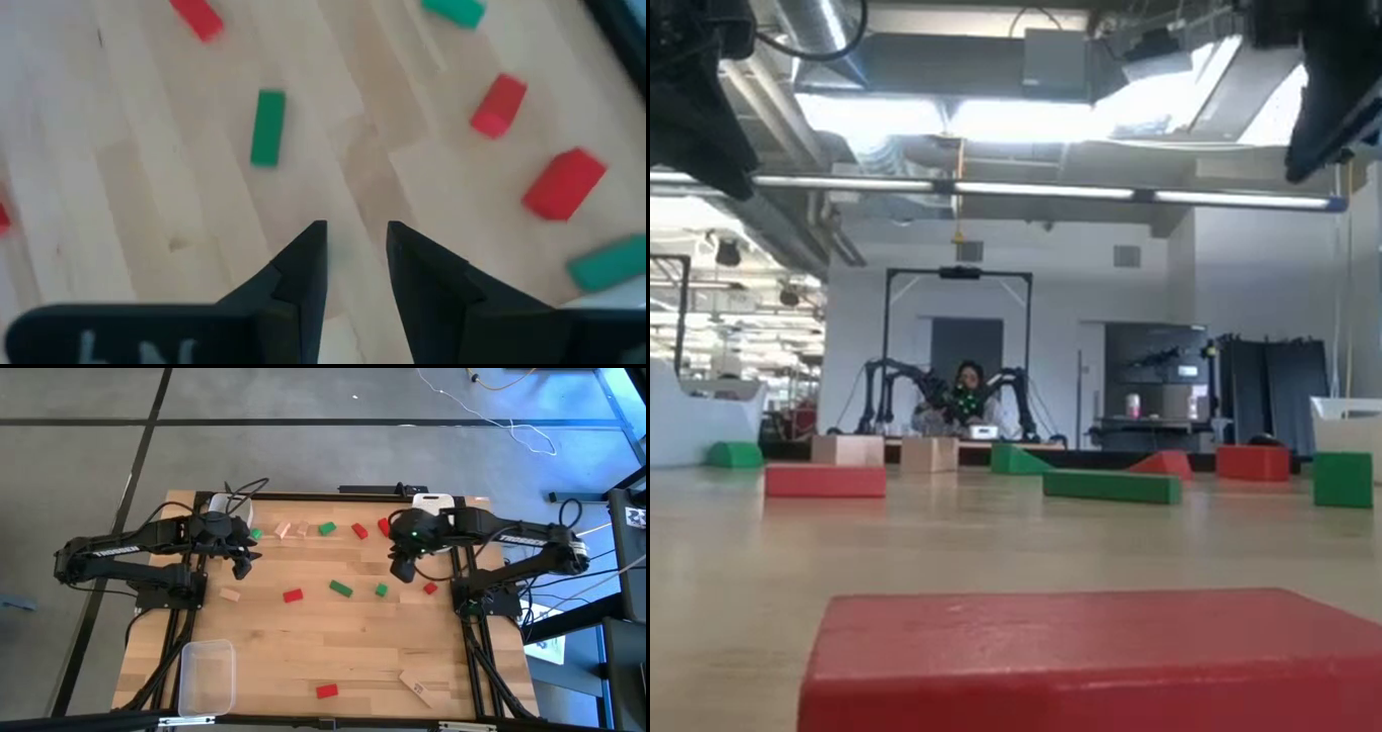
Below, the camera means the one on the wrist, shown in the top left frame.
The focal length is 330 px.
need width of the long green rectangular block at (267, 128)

Approx. 2.8 cm.

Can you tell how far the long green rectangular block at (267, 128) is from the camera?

Approx. 32.4 cm.

